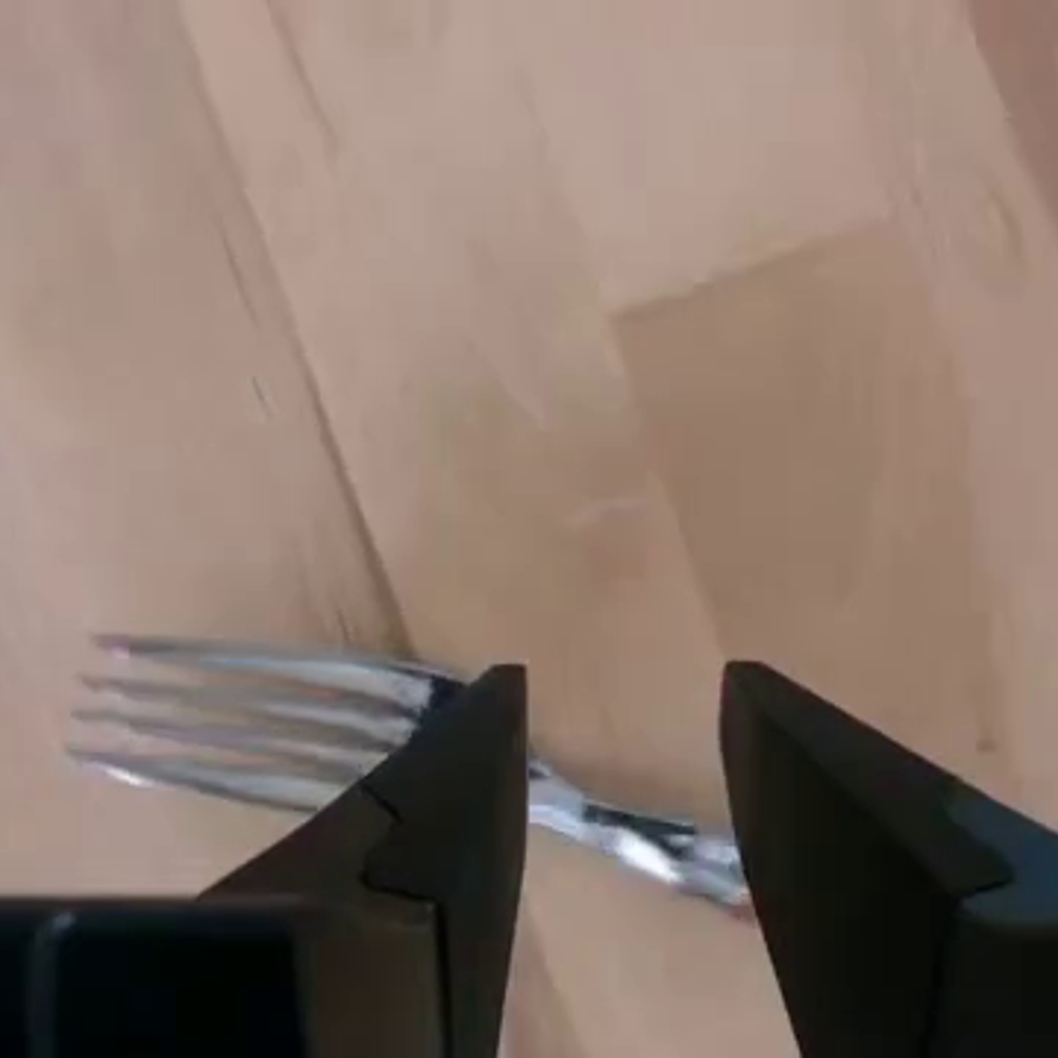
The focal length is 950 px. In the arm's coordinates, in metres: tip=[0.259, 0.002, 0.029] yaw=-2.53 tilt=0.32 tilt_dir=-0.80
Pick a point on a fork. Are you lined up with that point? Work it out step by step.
Fork: pixel (268, 721)
Where the gripper would land: (627, 641)
Error right in the image ≈ -0.057 m
Error up in the image ≈ -0.013 m
Image right, in the arm's axes = (cos(yaw), sin(yaw)) = (cos(-2.53), sin(-2.53)) = (-0.819, -0.574)
Image up, in the arm's axes = (-sin(yaw), cos(yaw)) = (0.574, -0.819)
Move = error right · image right + error up · image up = -0.057 · (-0.819, -0.574) + (-0.013) · (0.574, -0.819) = (0.039, 0.043) m
New position = tip + move = (0.259, 0.002) + (0.039, 0.043) = (0.298, 0.045) m
Length of the move = √(0.039² + 0.043²) = 0.058 m
Lined up (within 0.02 m)? 0.058 ≥ 0.02, so no
